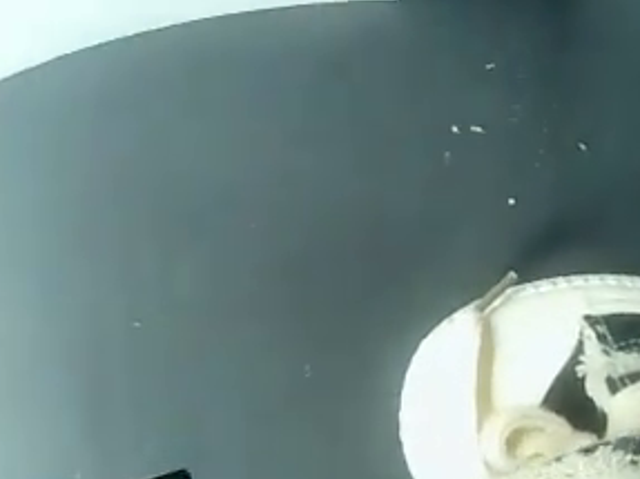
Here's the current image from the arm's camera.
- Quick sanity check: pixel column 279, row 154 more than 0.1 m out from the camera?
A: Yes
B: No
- A
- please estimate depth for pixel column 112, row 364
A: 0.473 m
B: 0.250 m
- B
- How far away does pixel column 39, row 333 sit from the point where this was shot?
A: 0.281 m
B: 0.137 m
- A
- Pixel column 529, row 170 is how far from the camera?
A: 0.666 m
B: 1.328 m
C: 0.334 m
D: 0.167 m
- D
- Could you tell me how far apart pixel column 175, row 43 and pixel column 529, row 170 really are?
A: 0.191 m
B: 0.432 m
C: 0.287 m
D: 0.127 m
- A
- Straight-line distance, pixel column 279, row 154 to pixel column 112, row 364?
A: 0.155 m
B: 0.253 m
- A
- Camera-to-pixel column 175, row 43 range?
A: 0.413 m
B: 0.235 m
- B
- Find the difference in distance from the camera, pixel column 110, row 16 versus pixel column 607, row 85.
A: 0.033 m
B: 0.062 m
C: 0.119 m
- B
